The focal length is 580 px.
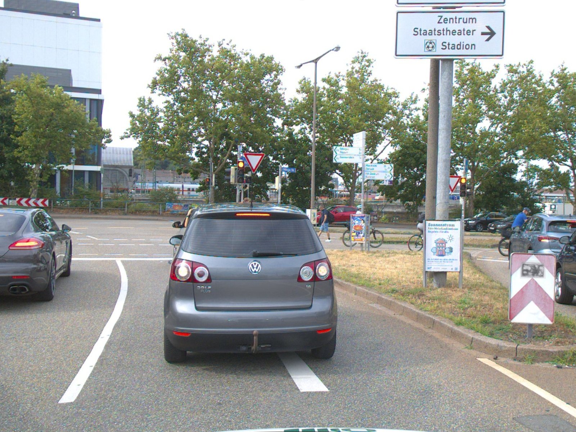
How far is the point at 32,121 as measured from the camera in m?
39.4

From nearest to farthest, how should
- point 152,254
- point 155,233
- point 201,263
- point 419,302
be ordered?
point 201,263 → point 419,302 → point 152,254 → point 155,233

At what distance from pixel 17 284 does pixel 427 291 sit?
6226 millimetres

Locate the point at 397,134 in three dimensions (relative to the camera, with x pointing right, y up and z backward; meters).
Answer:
(8.79, 6.24, -46.25)

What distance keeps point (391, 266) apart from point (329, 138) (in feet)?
108

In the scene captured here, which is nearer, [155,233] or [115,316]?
[115,316]

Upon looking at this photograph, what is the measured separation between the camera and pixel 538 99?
49101mm

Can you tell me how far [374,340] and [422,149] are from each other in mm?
44792

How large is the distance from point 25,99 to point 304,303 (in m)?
38.1

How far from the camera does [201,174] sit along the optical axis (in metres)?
48.8

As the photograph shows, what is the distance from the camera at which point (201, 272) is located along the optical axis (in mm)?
5408

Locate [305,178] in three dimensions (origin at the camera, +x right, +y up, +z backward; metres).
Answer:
(1.44, 2.92, -47.05)

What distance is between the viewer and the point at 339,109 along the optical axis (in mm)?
44583

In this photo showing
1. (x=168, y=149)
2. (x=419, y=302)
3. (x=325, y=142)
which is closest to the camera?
(x=419, y=302)

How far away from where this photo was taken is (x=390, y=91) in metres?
47.6

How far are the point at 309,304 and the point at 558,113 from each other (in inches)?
2280

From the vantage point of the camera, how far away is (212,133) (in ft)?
137

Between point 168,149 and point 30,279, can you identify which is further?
point 168,149

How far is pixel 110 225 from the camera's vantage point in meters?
33.2

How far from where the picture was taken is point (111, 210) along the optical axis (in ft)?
140

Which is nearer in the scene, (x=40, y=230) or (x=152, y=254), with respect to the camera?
(x=40, y=230)

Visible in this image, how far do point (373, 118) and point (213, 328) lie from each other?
134ft

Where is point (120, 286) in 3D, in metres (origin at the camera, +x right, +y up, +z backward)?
(-3.13, -1.25, -10.95)
